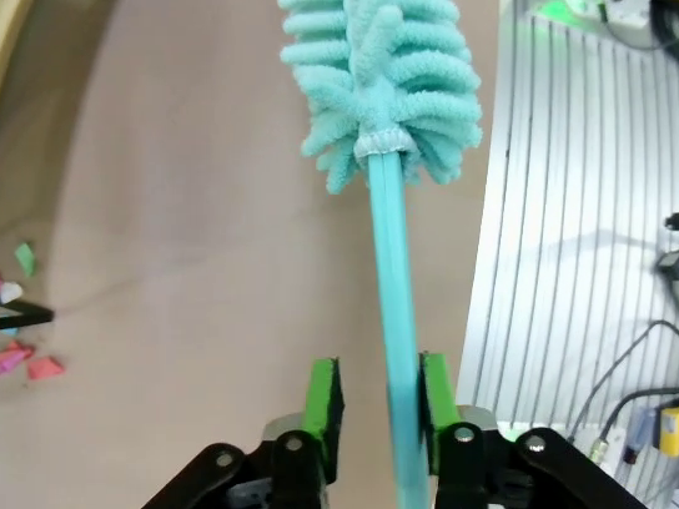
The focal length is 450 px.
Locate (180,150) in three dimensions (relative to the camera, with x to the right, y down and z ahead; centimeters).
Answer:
(-14.8, -9.6, 39.6)

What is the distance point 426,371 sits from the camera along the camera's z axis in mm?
133

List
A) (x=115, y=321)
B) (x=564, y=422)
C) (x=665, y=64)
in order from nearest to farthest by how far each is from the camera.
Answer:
(x=115, y=321)
(x=564, y=422)
(x=665, y=64)

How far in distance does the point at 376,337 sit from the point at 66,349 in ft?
0.985

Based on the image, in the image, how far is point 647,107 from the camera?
1.906 feet

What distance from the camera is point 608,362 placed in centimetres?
55.4

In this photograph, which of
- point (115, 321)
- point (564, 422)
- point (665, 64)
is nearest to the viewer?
point (115, 321)

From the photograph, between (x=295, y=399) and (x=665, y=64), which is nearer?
(x=295, y=399)

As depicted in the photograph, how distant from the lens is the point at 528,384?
548 mm

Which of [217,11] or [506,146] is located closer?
[217,11]

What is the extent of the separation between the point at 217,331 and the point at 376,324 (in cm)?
14.1

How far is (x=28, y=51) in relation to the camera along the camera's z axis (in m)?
0.391

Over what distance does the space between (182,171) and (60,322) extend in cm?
19.2

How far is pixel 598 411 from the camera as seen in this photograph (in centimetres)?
54.8

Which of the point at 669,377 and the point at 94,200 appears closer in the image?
the point at 94,200

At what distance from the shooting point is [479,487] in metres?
0.083

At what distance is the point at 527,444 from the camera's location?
96mm

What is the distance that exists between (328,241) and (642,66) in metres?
0.617

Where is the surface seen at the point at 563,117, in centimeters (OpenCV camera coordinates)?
(31.7, -19.4, 57.0)

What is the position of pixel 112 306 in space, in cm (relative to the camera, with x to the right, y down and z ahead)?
(-21.2, 4.8, 38.6)

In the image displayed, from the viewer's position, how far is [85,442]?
1.237ft

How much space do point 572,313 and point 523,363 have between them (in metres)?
0.098

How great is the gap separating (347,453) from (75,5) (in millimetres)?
556
